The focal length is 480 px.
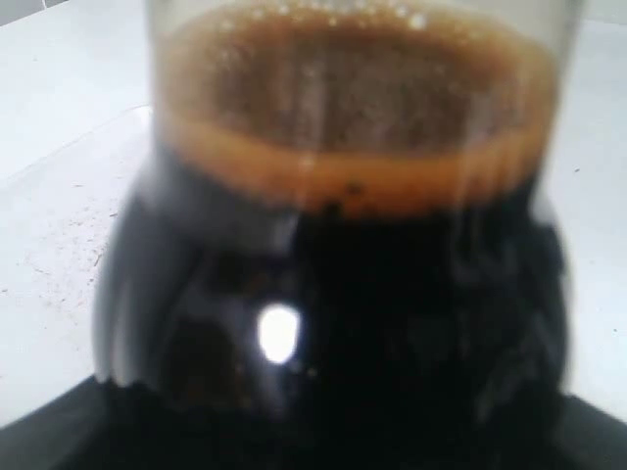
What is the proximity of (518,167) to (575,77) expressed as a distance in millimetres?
174

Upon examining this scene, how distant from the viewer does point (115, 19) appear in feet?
1.800

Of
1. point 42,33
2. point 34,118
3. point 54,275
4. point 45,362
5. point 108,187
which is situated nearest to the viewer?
point 45,362

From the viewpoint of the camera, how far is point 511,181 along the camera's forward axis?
33.9cm

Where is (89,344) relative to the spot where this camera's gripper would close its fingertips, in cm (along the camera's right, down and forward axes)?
(-11.2, 3.3, 12.1)

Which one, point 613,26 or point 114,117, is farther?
point 613,26

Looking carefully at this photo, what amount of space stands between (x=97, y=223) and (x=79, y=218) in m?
0.013

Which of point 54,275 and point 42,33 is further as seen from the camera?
point 42,33

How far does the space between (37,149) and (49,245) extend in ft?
0.345

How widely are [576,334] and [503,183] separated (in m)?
0.122

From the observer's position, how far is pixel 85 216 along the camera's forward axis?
0.304 m

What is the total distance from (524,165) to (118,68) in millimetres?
364

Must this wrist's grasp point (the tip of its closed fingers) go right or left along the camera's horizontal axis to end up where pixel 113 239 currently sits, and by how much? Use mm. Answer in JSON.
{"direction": "left", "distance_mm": 120}

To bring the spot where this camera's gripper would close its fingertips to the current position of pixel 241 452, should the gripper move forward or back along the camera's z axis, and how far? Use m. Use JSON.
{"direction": "back", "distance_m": 0.058}

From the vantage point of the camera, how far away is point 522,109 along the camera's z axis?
0.404 meters

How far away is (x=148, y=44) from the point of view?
485 millimetres

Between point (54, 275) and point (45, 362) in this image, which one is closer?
point (45, 362)

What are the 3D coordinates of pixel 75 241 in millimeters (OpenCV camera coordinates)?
(-140, 17, 290)

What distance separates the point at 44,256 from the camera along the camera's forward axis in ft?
0.920

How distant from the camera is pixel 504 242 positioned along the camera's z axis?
29.6 cm

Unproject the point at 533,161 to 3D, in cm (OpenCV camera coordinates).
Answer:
(16.3, -3.8, 35.7)

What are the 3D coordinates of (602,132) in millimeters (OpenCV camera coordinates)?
(231, -64, 387)

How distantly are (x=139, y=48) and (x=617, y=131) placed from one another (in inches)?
17.32

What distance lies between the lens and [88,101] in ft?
1.333

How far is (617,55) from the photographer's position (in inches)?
19.50

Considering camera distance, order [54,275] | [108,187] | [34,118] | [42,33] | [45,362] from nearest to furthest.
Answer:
[45,362]
[54,275]
[108,187]
[34,118]
[42,33]

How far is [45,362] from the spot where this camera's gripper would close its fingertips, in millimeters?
175
